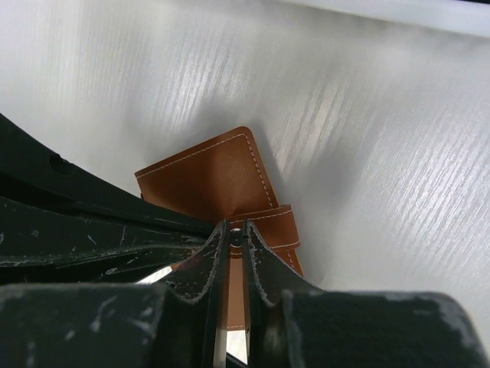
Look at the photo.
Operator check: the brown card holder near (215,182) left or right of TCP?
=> left
